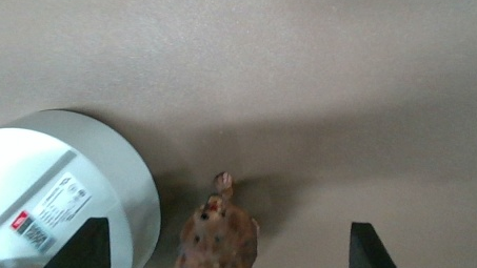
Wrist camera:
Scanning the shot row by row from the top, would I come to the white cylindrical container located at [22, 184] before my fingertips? Yes.
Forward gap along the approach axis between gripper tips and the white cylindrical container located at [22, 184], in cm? 4.6 centimeters.
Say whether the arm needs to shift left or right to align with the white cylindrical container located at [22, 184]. Left.
